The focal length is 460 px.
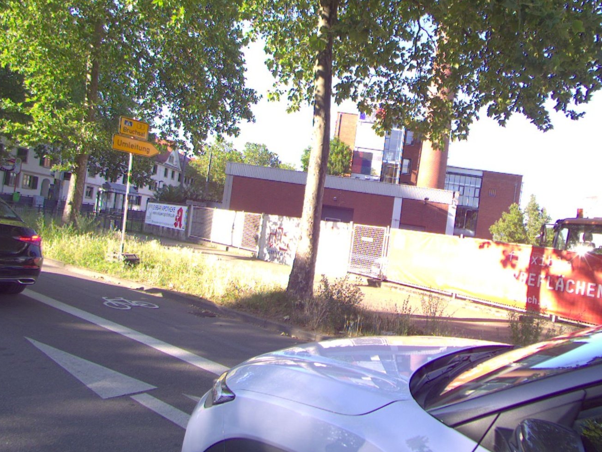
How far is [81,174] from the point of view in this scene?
16581mm

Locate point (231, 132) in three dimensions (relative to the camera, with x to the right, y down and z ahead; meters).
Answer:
(-2.80, -3.59, 18.65)

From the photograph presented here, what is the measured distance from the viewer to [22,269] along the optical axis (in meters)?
6.37

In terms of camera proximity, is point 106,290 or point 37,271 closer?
point 37,271

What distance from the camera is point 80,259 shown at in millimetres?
11360

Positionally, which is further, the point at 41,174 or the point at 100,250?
the point at 41,174

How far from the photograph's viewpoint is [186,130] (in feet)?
70.6

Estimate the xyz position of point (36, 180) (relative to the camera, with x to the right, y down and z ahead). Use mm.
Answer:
(-32953, -5349, 59996)

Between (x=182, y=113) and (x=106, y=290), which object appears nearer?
(x=106, y=290)

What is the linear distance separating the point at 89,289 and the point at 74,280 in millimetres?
1066

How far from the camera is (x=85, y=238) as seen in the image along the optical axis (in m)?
13.5

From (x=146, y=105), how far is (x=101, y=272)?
10.6 metres

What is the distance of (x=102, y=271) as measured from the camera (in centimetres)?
1041

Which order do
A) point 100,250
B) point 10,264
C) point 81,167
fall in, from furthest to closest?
1. point 81,167
2. point 100,250
3. point 10,264

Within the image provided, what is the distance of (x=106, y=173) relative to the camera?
202ft

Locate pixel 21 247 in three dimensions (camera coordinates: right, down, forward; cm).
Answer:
(-365, 27, 628)

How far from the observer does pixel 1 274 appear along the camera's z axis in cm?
607

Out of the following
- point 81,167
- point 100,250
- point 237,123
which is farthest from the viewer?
point 237,123

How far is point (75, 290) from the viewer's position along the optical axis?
8291 mm

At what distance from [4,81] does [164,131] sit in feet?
68.2

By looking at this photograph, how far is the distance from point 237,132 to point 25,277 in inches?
525

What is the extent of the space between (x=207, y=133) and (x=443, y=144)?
41.4 ft

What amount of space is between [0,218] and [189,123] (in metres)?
13.3
